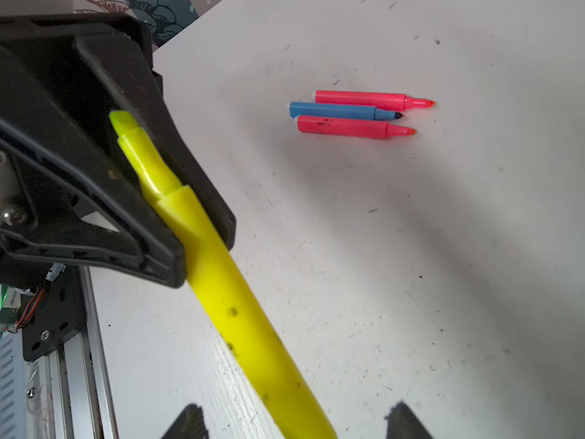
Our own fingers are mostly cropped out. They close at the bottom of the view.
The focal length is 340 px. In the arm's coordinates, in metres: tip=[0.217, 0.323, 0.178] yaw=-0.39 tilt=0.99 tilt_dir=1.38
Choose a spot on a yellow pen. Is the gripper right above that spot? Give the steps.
Yellow pen: pixel (248, 327)
Going straight down, the gripper lands at: (293, 419)
Error right in the picture ≈ -0.009 m
Error up in the picture ≈ 0.021 m
Picture right, in the arm's axes = (cos(yaw), sin(yaw)) = (cos(-0.39), sin(-0.39)) = (0.925, -0.380)
Picture up, in the arm's axes = (-sin(yaw), cos(yaw)) = (0.380, 0.925)
Move = error right * picture right + error up * picture up = -0.009 * (0.925, -0.380) + 0.021 * (0.380, 0.925) = (0.000, 0.023) m
New position = tip + move = (0.217, 0.323) + (0.000, 0.023) = (0.217, 0.346) m
Length of the move = sqrt(0.000^2 + 0.023^2) = 0.023 m
Lined up (within 0.02 m)? 0.023 >= 0.02, so no
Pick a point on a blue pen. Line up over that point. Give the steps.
Blue pen: pixel (336, 111)
Going straight down, the gripper lands at: (293, 419)
Error right in the picture ≈ 0.002 m
Error up in the picture ≈ 0.256 m
Picture right, in the arm's axes = (cos(yaw), sin(yaw)) = (cos(-0.39), sin(-0.39)) = (0.925, -0.380)
Picture up, in the arm's axes = (-sin(yaw), cos(yaw)) = (0.380, 0.925)
Move = error right * picture right + error up * picture up = 0.002 * (0.925, -0.380) + 0.256 * (0.380, 0.925) = (0.099, 0.236) m
New position = tip + move = (0.217, 0.323) + (0.099, 0.236) = (0.316, 0.559) m
Length of the move = sqrt(0.099^2 + 0.236^2) = 0.256 m
Lined up before moving (within 0.02 m)? 0.256 >= 0.02, so no
